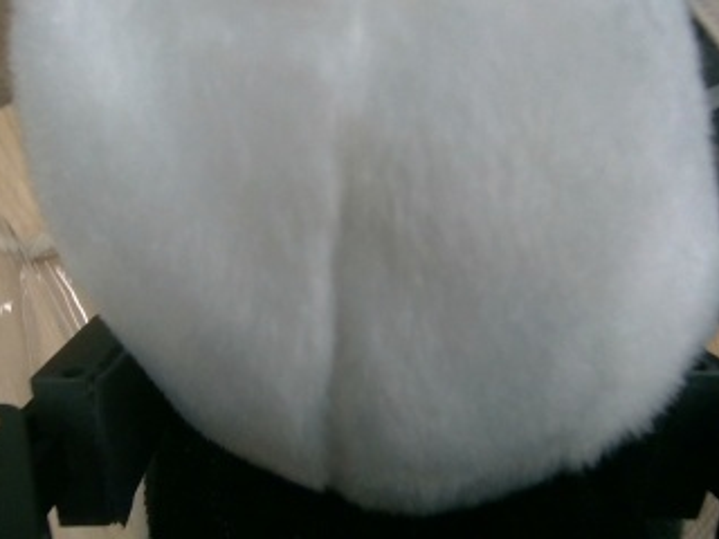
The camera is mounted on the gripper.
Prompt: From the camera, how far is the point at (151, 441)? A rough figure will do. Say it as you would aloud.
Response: Seven centimetres

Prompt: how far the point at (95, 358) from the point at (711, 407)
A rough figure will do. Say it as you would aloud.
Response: Eight centimetres

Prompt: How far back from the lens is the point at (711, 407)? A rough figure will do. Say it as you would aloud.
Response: Seven centimetres

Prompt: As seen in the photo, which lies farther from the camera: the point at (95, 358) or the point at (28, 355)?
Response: The point at (28, 355)

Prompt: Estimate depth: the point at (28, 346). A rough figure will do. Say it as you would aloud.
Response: Twenty-three centimetres

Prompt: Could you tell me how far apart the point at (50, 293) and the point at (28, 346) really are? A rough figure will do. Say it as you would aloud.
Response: Three centimetres

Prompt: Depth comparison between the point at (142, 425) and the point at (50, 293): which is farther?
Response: The point at (50, 293)

